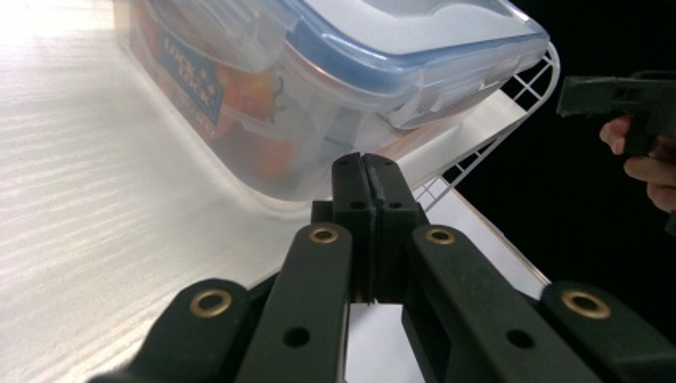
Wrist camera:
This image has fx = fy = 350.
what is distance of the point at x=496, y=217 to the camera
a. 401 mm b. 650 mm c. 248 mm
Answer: b. 650 mm
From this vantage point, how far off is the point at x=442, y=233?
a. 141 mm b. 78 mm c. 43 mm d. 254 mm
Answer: b. 78 mm
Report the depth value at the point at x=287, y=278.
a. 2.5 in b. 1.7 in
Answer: a. 2.5 in
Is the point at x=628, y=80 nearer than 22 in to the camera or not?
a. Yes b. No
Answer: a. Yes
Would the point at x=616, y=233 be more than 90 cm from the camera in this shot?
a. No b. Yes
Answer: a. No
